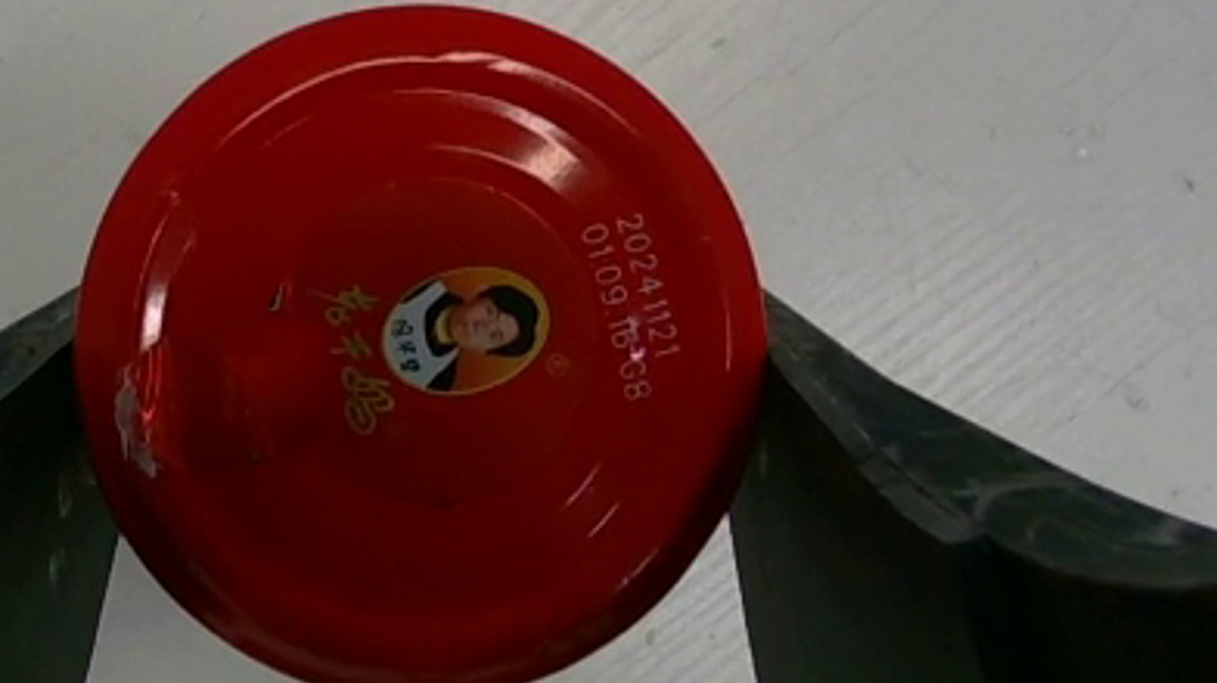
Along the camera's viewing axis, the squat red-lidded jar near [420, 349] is 11.4 centimeters out.
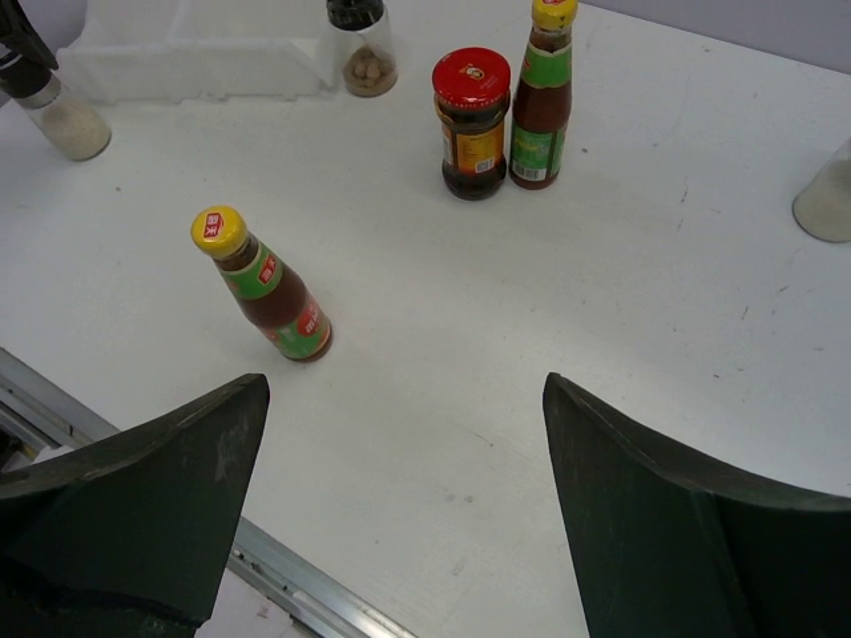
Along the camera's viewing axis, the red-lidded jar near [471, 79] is 42.8 centimeters out.
